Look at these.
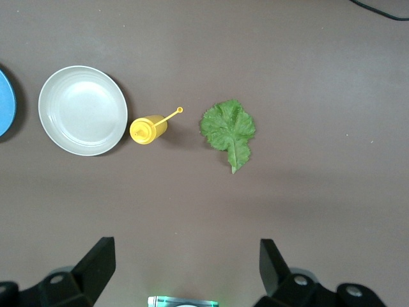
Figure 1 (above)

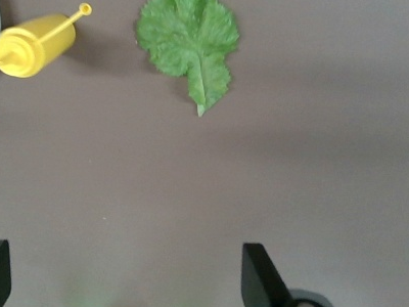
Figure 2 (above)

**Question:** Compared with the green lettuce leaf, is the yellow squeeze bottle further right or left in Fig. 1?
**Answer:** left

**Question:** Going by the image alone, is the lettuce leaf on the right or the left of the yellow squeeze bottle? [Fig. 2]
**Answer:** right

